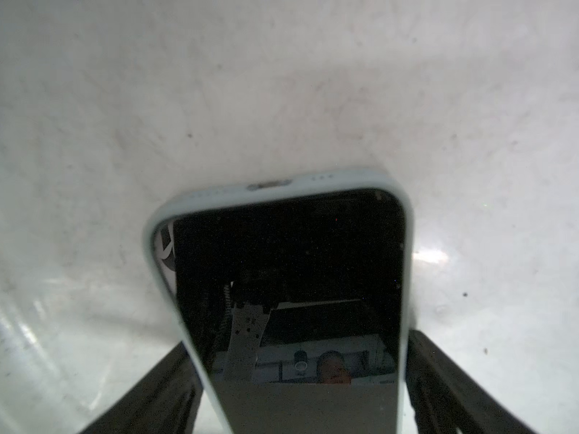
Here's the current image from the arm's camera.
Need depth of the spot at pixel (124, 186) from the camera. 65 millimetres
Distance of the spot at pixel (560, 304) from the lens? 79 millimetres
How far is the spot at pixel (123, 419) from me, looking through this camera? 61 millimetres
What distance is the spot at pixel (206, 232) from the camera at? 65 millimetres
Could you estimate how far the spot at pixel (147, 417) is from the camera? 65 millimetres
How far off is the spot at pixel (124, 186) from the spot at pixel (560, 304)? 140 millimetres
